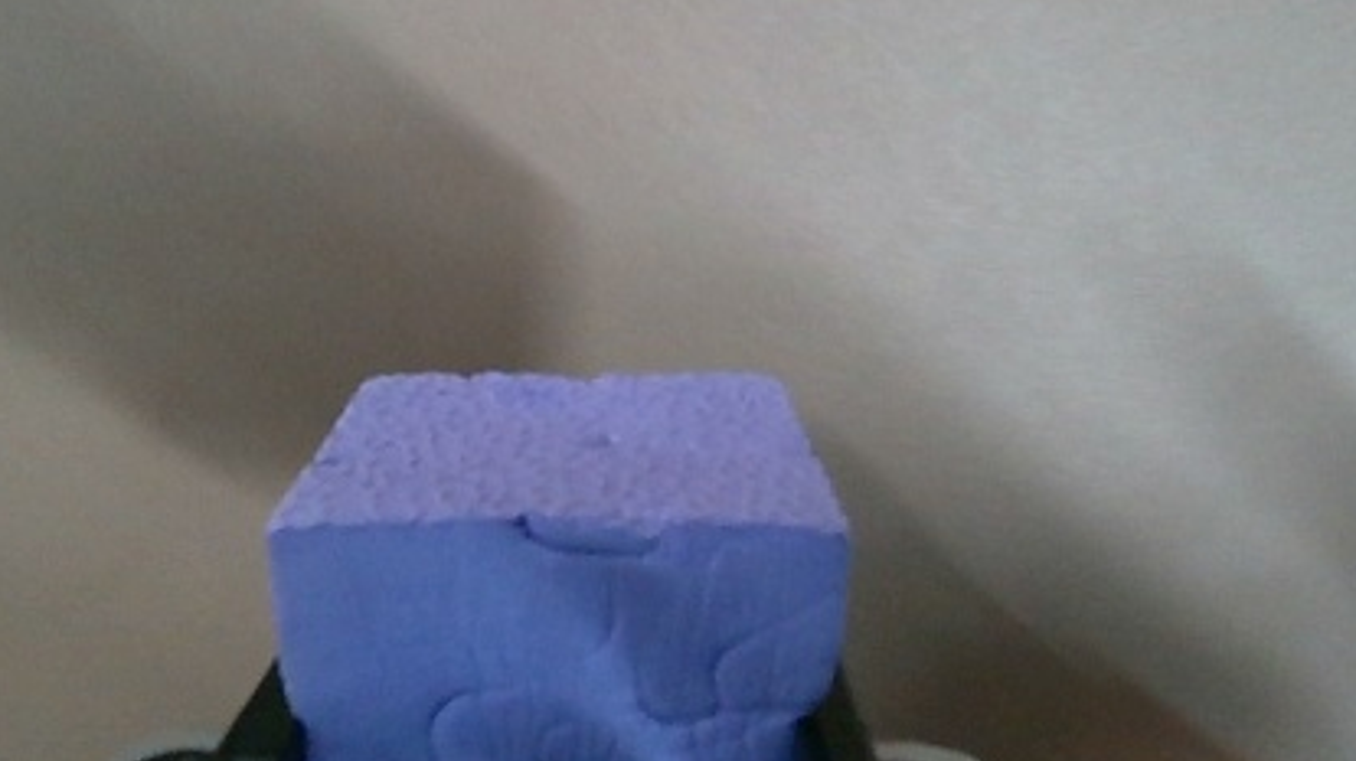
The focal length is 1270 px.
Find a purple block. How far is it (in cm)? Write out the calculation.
Pixel: (560, 592)
Edges: (289, 692), (825, 692)
Size in the image = 825 - 289 = 536 px
Actual size ≈ 5.4 cm
Depth = focal length · actual size / size in the image = 1270 · 5.4 / 536 = 12.8 cm
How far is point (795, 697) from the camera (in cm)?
13.1
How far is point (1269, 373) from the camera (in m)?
0.264
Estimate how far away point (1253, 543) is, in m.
0.274
